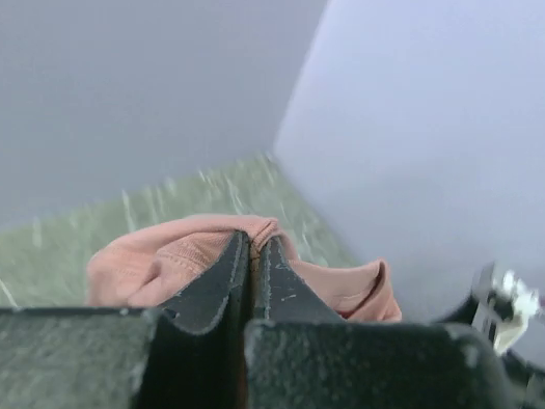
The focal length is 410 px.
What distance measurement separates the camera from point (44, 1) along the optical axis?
1.467ft

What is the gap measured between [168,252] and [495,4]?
559 mm

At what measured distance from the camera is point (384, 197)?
0.74 meters

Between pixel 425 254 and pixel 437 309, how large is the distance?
10.5cm

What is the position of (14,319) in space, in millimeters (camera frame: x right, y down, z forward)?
(-22, 10, 34)

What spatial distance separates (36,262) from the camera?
0.63 metres

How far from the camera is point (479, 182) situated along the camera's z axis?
0.60 meters

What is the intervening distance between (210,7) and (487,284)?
0.51 metres

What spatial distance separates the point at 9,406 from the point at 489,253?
2.275ft

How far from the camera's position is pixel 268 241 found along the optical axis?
0.13 m

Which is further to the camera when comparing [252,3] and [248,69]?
[248,69]

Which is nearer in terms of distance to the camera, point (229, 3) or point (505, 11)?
point (505, 11)

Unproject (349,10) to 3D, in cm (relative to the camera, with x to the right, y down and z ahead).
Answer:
(13.1, -33.0, 68.0)

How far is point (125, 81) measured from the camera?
0.59 metres

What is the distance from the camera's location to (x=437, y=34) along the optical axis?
579 mm

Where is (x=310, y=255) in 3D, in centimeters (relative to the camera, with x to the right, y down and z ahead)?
(7.5, 9.9, 79.4)

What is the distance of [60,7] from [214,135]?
37.8 centimetres

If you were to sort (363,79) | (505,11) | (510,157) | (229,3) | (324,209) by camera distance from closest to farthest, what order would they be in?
(505,11) < (510,157) < (229,3) < (363,79) < (324,209)

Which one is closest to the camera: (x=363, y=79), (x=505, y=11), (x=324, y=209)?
(x=505, y=11)

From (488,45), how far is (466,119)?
105mm

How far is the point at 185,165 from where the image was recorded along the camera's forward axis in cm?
81.8

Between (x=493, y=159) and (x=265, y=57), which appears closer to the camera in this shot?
(x=493, y=159)

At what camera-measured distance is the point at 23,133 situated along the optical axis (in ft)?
1.81
